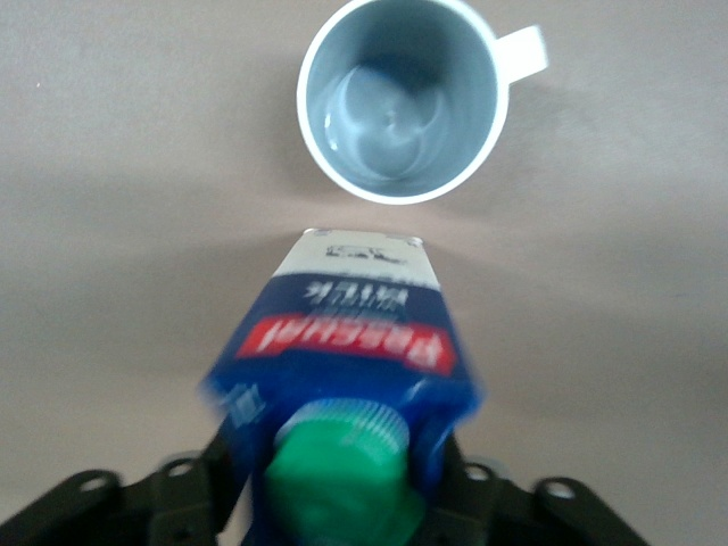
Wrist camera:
Along the approach axis, how far is the cup seen at (402, 98) ahead of the jaws (millimeters)?

The cup seen at (402, 98): 109 mm.

how far is the milk seen at (340, 340) away from the gripper tips
Measure in millimeters.

About 64 mm from the milk seen at (340, 340).

Shift needed to aim at the cup seen at (402, 98), excluding any forward motion (millimeters)?

That's 30 mm right and 159 mm up.

